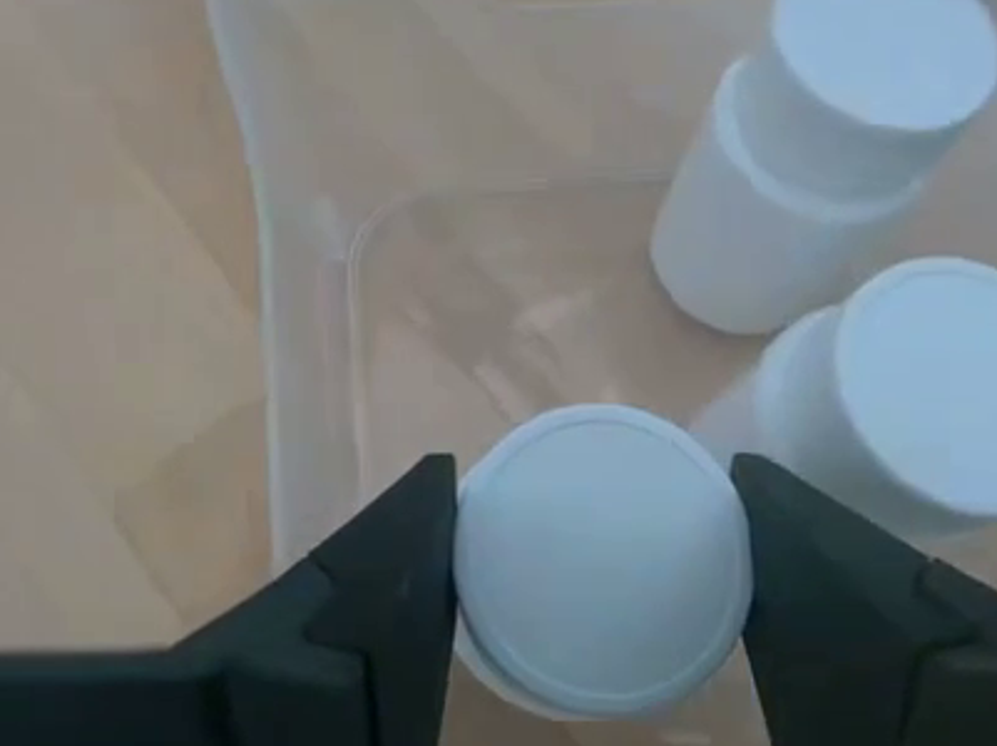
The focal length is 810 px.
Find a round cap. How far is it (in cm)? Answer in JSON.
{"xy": [602, 533], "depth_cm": 9.5}
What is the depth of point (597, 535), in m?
0.095
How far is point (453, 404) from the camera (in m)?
0.175
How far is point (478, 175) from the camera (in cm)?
19.4
